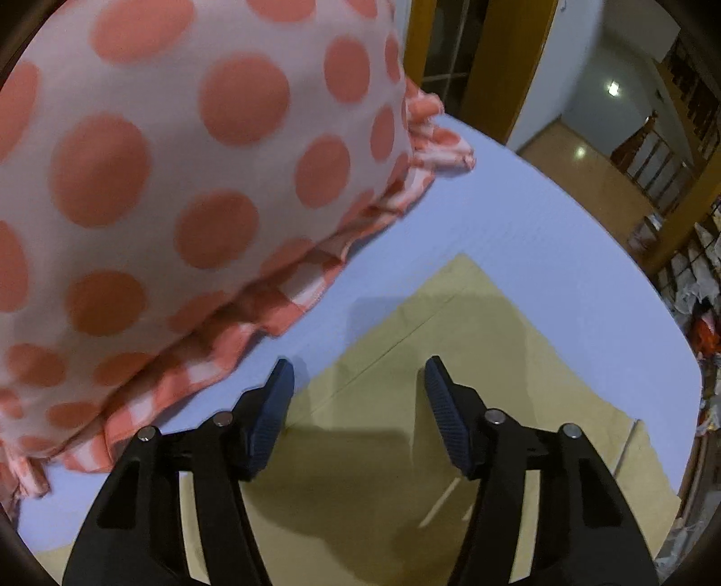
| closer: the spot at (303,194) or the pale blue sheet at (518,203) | spot at (303,194) |
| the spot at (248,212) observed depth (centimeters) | 7.0 |
